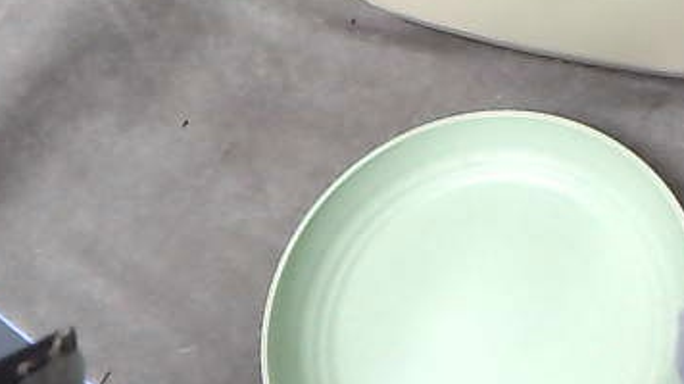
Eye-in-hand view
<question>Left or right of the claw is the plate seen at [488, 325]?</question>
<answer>right</answer>
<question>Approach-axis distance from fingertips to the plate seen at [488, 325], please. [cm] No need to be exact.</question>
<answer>23</answer>
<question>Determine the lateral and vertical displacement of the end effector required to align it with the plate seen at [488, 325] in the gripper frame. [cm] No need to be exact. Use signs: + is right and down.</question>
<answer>5, 13</answer>
